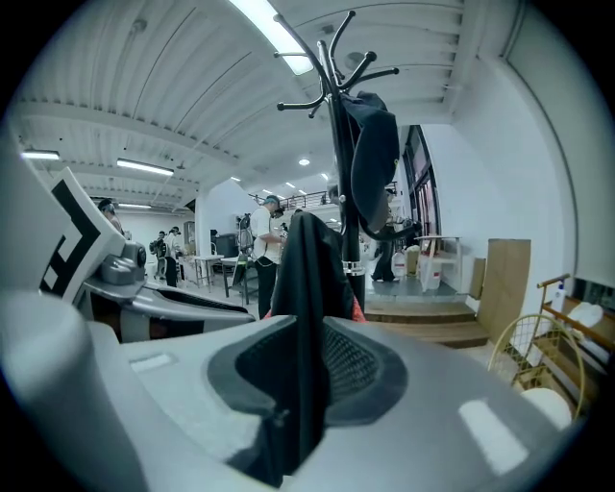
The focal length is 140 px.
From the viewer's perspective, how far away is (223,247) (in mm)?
3315

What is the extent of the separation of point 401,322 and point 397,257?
5.250ft

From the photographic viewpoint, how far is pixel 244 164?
8.874 ft

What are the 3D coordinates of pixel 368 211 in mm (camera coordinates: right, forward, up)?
(91, 208, 49)

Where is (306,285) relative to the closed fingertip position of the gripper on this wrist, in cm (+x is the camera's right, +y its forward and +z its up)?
(0.5, 2.5, 1.4)

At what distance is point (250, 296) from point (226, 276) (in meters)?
0.633

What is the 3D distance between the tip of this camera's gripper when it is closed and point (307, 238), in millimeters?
65

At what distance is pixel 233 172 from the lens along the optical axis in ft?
9.558

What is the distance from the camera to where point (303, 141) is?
220.0cm

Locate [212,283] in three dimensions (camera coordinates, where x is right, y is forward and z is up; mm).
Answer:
(-2366, 3142, -981)

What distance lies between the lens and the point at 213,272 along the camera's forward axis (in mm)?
3208

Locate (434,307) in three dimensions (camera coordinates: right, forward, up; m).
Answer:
(1.505, 1.322, -0.748)

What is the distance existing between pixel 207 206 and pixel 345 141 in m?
4.276

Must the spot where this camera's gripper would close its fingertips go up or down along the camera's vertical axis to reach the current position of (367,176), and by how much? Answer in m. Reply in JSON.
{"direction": "up", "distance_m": 0.148}

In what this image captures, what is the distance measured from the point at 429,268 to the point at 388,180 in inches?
82.17

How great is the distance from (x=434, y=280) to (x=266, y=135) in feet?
11.285

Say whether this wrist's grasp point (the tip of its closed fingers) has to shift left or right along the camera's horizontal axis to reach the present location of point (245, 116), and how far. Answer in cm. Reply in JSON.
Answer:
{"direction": "left", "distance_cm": 91.3}

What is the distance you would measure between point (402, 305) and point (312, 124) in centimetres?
284.2

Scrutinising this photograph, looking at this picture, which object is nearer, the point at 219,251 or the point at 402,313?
the point at 402,313

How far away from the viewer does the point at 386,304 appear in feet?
5.351

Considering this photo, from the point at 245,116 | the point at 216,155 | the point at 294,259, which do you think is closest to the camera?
the point at 294,259

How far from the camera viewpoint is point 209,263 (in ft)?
9.908

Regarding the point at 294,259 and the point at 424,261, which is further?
the point at 424,261

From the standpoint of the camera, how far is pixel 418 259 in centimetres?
231.5

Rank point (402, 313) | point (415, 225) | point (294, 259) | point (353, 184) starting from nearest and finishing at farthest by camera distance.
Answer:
point (294, 259) → point (353, 184) → point (415, 225) → point (402, 313)

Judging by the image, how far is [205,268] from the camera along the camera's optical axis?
3115 millimetres

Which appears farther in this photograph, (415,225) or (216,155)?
(216,155)
